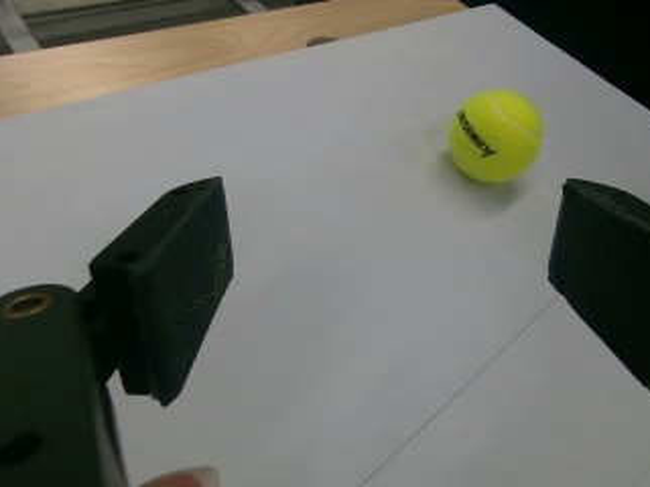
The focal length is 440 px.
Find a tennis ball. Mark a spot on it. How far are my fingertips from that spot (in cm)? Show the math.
Where the fingertips would meet: at (382, 224), depth: about 10.8 cm
Tennis ball: at (496, 128), depth: about 29.5 cm
Ahead = object depth - fingertip depth = 29.5 - 10.8 = 18.7 cm
Right of the fingertips: about 8.5 cm
Down from the fingertips: about -7.2 cm
Total distance = sqrt(ahead^2 + right^2 + down^2) = sqrt(18.7^2 + 8.5^2 + (-7.2)^2) = 21.8 cm
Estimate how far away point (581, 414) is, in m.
0.24
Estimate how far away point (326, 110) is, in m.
0.35
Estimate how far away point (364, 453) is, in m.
0.20
